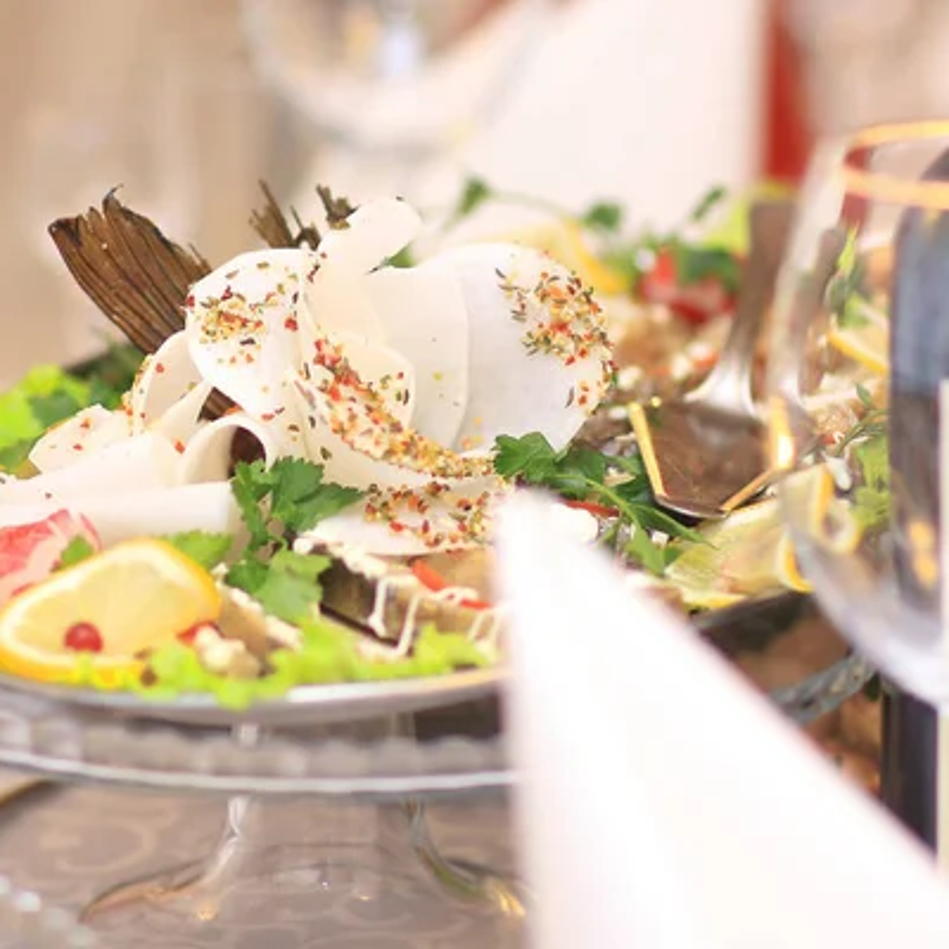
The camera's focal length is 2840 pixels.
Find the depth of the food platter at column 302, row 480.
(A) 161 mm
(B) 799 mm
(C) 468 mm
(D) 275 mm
B
